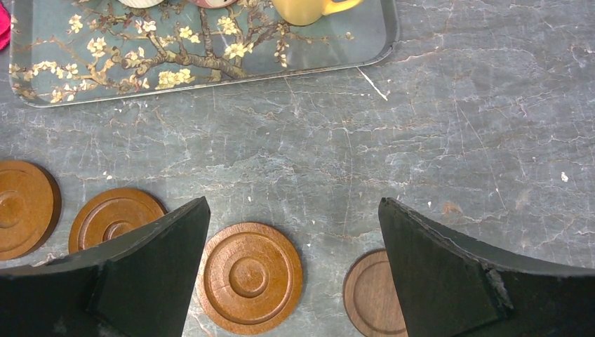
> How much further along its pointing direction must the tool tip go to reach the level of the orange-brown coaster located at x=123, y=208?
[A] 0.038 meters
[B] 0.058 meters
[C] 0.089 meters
[C]
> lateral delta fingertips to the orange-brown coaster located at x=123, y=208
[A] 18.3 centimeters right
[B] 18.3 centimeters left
[B]
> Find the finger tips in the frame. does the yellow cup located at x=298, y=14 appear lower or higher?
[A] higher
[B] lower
[A]
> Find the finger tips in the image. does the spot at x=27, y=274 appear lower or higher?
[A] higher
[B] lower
[B]
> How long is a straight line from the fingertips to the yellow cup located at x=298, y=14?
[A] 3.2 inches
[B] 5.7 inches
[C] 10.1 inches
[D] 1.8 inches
[C]
